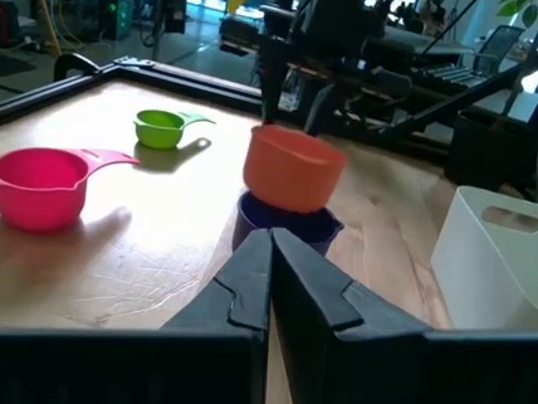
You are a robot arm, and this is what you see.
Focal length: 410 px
[request] Project the centers of the handle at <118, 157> and the dark blue cup at <272, 217> onto the image's horizontal axis. Which end of the resulting interval, left or right, comes from the dark blue cup at <272, 217>?
[reply] Right.
[request] If the picture were reflected across its vertical centre line, is the dark blue cup at <272, 217> then to the right or left of the handle?
[reply] Left.
[request] Which gripper side, left or right, should face the red cup at <37, 176> for a sideways push, as the camera sees it?
[reply] Left.
[request] In this photo, which edge of the red cup at <37, 176> faces toward the orange cup at <297, 178>: left or right?
[reply] Right.
